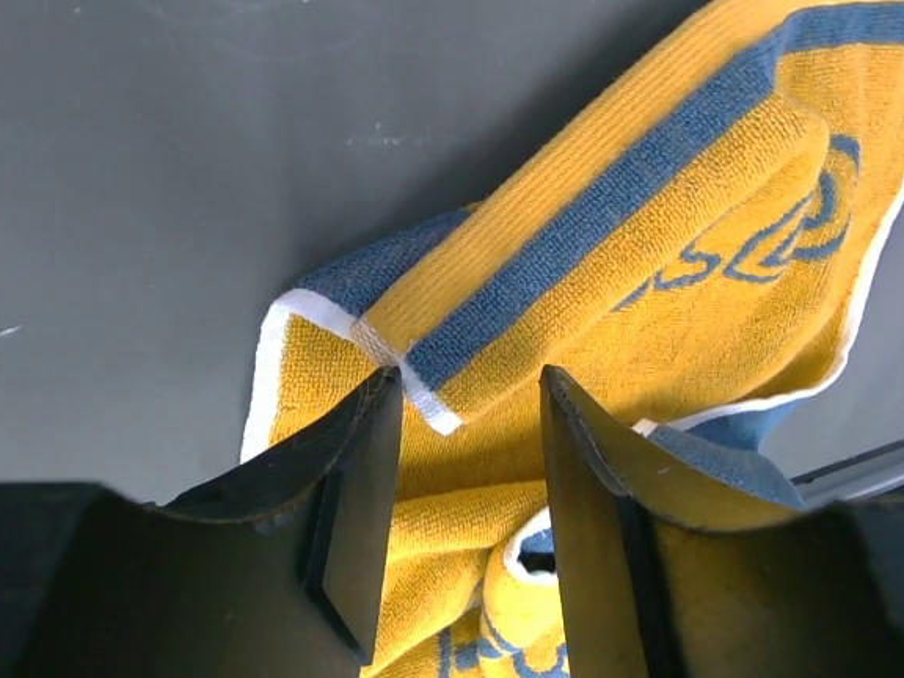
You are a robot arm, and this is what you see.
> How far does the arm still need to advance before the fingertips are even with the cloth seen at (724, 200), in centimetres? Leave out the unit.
3.5
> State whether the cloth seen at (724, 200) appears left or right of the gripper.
right
